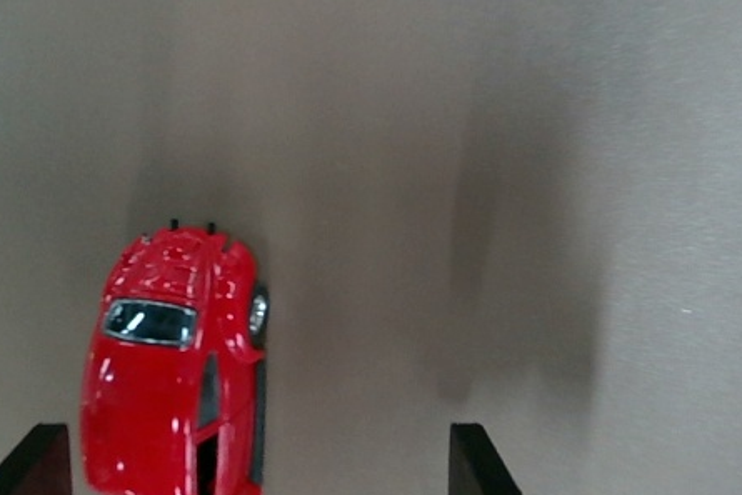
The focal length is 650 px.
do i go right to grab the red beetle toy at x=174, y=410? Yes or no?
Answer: No
